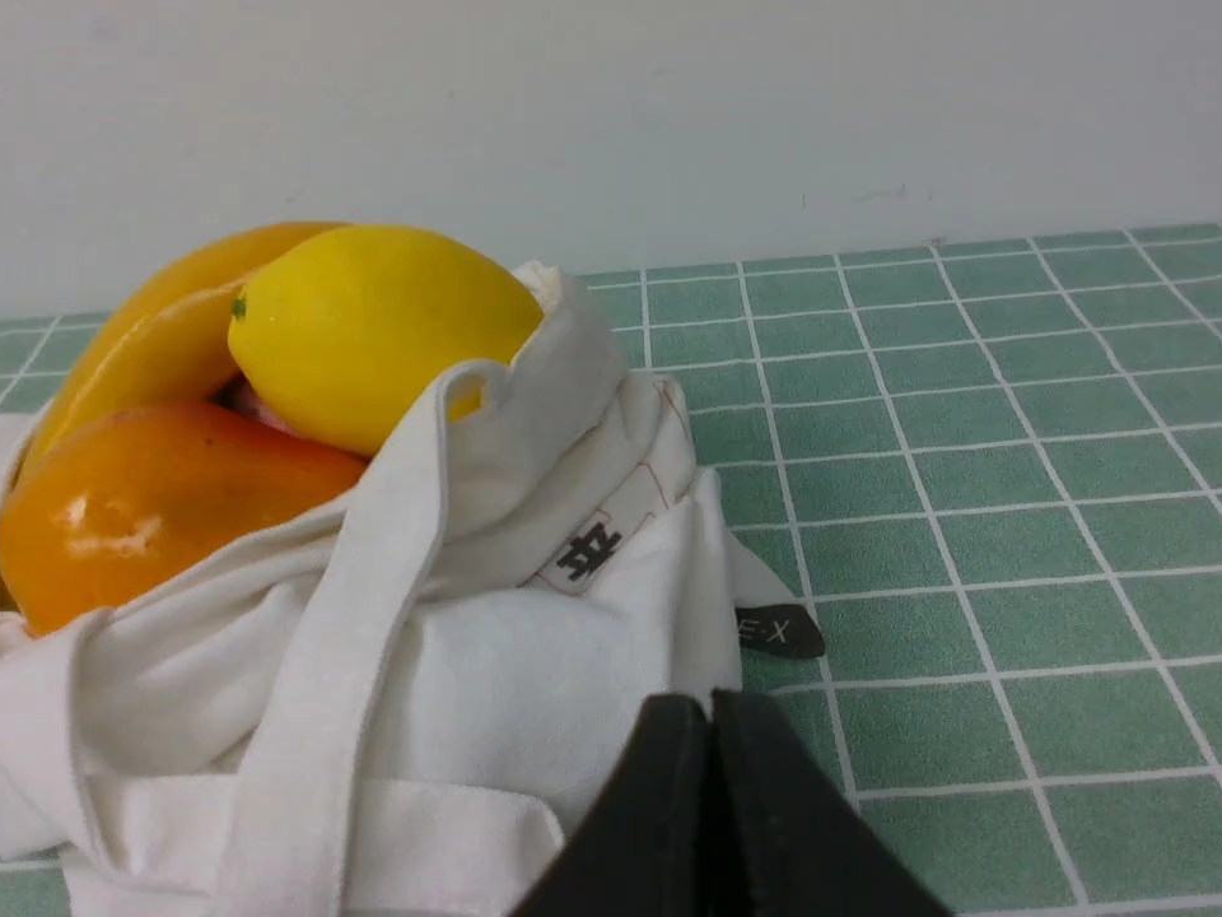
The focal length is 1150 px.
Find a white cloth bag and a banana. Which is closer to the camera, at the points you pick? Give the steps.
White cloth bag: pixel (309, 740), depth ~ 20.0 cm
Banana: pixel (157, 361), depth ~ 29.8 cm
Comparison: 20.0 < 29.8
Closer: white cloth bag
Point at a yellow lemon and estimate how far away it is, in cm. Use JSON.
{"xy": [377, 303], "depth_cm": 26.8}
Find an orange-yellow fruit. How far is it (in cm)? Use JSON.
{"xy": [173, 475], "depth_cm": 26.2}
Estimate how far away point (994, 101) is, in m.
0.519
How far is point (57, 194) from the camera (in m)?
0.531
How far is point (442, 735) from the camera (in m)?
0.202
